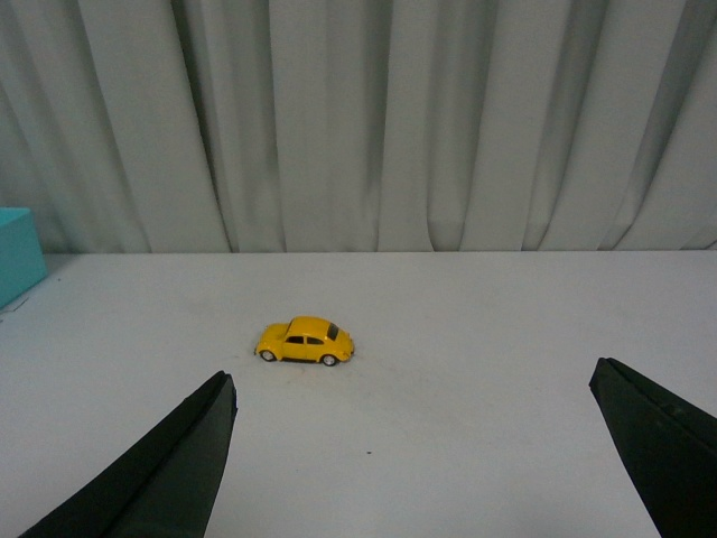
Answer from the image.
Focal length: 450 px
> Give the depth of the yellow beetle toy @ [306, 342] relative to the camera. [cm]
46.2 cm
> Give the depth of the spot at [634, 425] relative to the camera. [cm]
8.6 cm
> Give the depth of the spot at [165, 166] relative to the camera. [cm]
60.2 cm
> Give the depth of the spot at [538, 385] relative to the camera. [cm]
46.1 cm
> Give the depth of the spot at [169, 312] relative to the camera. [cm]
57.8 cm
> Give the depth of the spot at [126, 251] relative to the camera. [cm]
70.7 cm
